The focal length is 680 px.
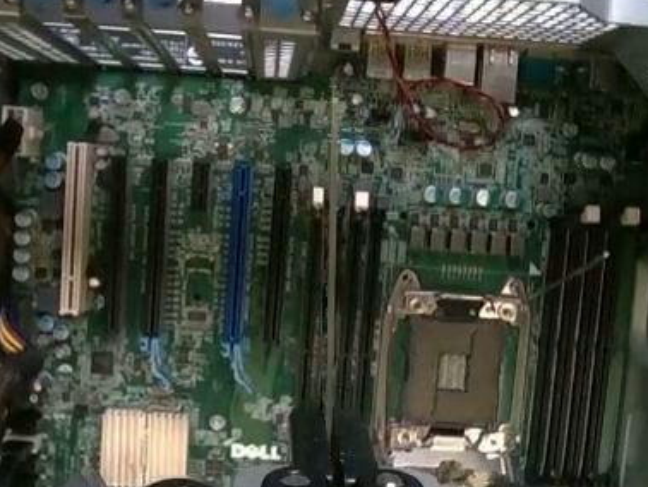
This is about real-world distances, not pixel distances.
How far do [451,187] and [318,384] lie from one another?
4.84 inches

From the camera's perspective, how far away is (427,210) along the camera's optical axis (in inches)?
13.85

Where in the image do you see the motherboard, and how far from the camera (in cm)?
(240,280), 33.8 cm

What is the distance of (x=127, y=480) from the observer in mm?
347

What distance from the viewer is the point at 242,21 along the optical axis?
233 mm

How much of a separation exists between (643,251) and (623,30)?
161mm

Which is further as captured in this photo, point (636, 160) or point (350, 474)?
point (636, 160)

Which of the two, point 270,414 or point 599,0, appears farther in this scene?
point 270,414

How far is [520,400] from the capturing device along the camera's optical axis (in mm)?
366

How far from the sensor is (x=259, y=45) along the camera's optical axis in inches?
10.10

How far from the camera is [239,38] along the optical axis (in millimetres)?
249

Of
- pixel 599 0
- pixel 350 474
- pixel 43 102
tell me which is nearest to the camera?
pixel 350 474

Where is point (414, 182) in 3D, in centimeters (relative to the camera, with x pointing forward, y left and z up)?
(35.0, -4.5, 3.1)

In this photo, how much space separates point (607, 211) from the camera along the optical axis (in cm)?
35.9

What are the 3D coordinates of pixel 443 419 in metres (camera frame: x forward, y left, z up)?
(0.362, -0.062, -0.092)

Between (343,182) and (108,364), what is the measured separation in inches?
6.03

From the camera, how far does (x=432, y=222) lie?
35.3 cm
